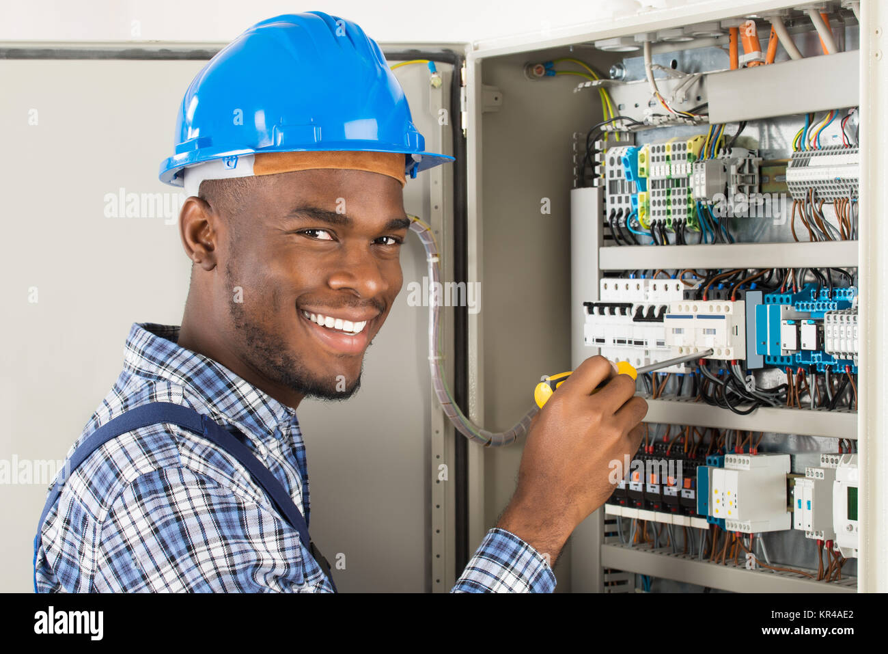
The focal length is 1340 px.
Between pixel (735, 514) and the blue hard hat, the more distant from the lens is pixel (735, 514).
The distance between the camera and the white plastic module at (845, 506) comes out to one hundred thirty-five centimetres.
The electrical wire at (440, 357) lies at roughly one hundred fifty-four centimetres from the camera.
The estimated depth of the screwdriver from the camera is one hundred thirty-six centimetres.
